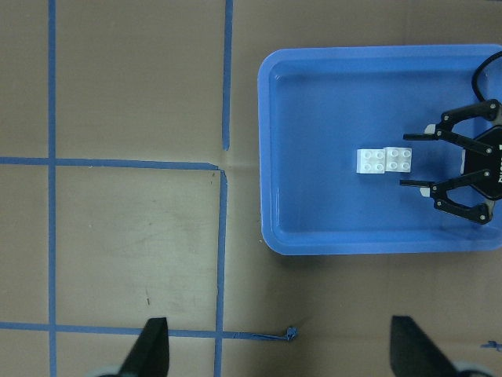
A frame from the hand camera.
In the gripper's forward direction, the gap from the tips to the tray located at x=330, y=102 measures thirty-five centimetres.
In the photo, the tray is found to the right of the gripper.
For the fingers to point right at the tray, the wrist-cam view says move up.
